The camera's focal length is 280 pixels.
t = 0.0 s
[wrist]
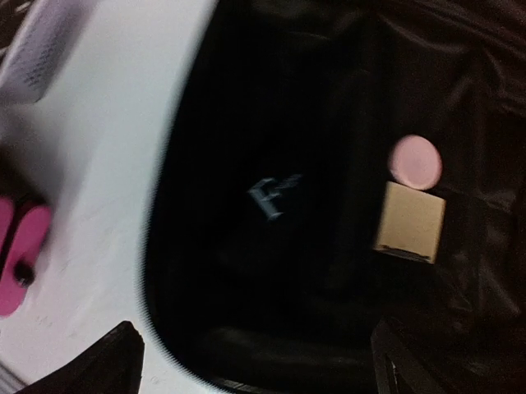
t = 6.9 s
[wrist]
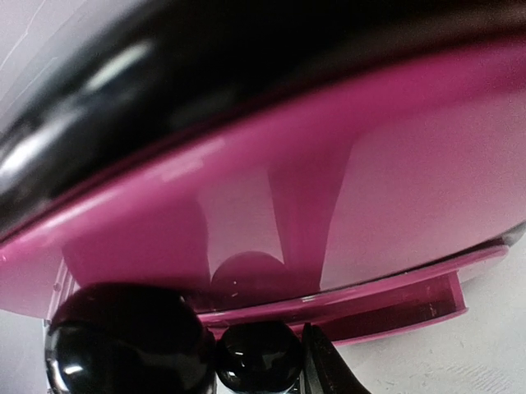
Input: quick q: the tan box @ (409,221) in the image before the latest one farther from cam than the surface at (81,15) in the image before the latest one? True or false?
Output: False.
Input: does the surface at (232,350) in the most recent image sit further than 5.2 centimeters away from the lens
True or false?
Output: True.
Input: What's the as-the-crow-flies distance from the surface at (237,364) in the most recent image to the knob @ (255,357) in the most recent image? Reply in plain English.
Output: Between the surface at (237,364) in the most recent image and the knob @ (255,357) in the most recent image, the distance is 0.6 centimeters.
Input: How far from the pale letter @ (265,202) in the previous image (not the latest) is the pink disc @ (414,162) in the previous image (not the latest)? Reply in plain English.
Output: The direct distance between the pink disc @ (414,162) in the previous image (not the latest) and the pale letter @ (265,202) in the previous image (not the latest) works out to 15.2 centimeters.
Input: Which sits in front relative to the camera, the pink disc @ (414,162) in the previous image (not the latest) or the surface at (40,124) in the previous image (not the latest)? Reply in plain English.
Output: Of the pink disc @ (414,162) in the previous image (not the latest) and the surface at (40,124) in the previous image (not the latest), the lower depth value goes to the pink disc @ (414,162) in the previous image (not the latest).
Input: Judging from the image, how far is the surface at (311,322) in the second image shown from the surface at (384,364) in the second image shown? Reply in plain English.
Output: The estimated distance from the surface at (384,364) in the second image shown to the surface at (311,322) in the second image shown is 8.9 centimeters.
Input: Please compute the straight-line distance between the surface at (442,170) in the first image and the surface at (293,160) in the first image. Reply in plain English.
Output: A string stretched from the surface at (442,170) in the first image to the surface at (293,160) in the first image would measure 15.9 centimeters.
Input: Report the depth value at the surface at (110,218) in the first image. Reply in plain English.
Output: The photo places the surface at (110,218) in the first image at a depth of 29.3 centimeters.
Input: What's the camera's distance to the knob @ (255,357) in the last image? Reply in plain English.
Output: From the lens, the knob @ (255,357) in the last image is about 7.8 centimeters away.
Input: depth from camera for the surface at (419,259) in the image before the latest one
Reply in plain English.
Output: Judging by eye, the surface at (419,259) in the image before the latest one is 24.0 centimeters from the camera.
